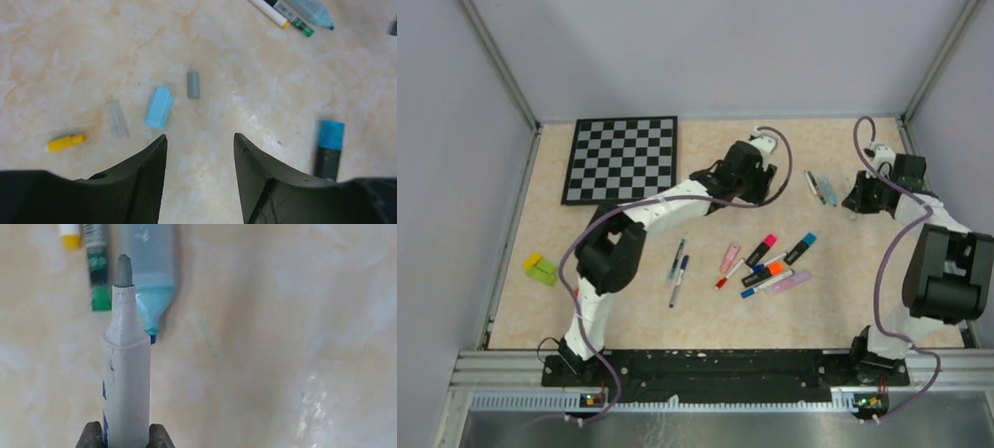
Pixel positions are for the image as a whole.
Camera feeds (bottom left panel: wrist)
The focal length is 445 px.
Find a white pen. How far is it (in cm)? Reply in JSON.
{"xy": [125, 369], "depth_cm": 10.8}
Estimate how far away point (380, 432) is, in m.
0.186
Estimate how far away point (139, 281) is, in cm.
19.1
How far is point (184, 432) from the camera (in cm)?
20.6
